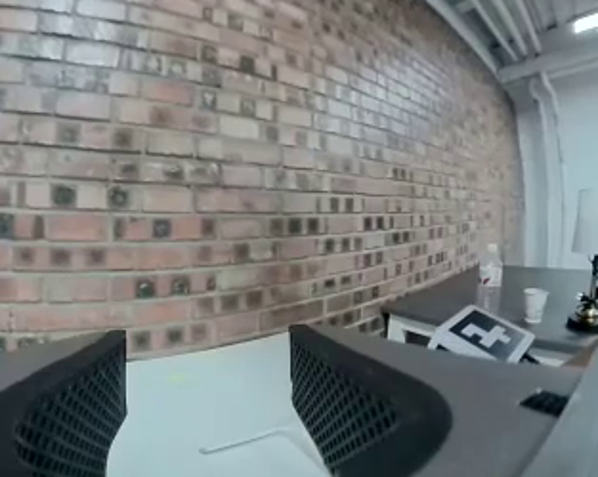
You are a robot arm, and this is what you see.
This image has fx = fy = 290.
Which one's nearer, the surface at <190, 428> or the surface at <430, 10>? Use a full sentence.
Between the surface at <190, 428> and the surface at <430, 10>, the one closer to the camera is the surface at <190, 428>.
Distance of the surface at <371, 317> relative to the surface at <251, 8> in mm? Use a full sentence.
The distance of the surface at <251, 8> from the surface at <371, 317> is about 1087 millimeters.
Does the camera see the surface at <371, 317> from a shorter distance than the surface at <277, 405>? Answer yes or no.
No
Distance from camera to the surface at <251, 8>: does it exceed 400 millimeters? Answer yes or no.
Yes
